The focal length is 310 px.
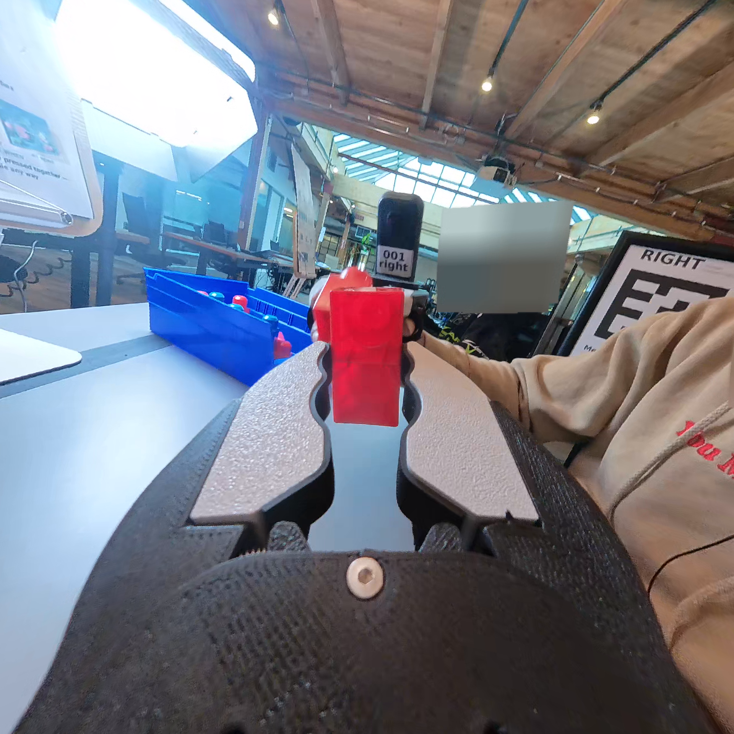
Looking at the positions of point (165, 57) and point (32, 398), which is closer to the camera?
point (32, 398)

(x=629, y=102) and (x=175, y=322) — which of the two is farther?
(x=629, y=102)

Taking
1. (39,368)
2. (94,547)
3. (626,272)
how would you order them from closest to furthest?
1. (94,547)
2. (39,368)
3. (626,272)

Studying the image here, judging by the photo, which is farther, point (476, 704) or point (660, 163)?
point (660, 163)

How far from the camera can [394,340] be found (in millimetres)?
128

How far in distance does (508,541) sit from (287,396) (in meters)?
0.067

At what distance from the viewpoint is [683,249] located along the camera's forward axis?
59.7 centimetres

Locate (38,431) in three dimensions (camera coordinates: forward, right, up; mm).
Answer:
(252, -269, -53)

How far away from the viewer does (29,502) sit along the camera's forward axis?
0.643 ft

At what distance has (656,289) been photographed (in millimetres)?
624

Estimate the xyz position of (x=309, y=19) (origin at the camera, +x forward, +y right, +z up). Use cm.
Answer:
(342.4, -64.0, 386.6)

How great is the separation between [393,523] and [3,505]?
266 mm

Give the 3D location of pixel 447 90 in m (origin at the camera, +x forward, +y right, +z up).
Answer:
(3.866, 1.010, 3.477)

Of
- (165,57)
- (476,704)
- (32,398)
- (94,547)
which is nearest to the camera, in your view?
(476,704)

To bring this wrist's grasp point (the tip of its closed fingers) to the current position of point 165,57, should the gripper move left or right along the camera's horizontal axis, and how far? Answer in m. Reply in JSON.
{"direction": "left", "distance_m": 0.282}

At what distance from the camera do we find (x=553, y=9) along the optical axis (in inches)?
101.61

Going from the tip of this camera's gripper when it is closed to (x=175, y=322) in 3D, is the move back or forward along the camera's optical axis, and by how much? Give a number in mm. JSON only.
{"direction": "forward", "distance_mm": 339}

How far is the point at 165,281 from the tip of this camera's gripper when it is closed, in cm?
46.5

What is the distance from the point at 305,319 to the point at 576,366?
46.6 centimetres

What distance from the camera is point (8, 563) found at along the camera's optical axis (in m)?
0.163

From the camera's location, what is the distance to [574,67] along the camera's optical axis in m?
2.863

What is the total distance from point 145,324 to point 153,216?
586.5cm

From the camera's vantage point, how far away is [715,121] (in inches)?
122.74

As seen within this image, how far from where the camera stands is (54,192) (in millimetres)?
327

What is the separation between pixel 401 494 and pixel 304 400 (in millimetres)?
39

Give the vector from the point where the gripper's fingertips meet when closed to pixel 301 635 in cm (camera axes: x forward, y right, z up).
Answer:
(-10.1, -0.9, -4.7)

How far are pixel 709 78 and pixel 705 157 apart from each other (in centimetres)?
127.0
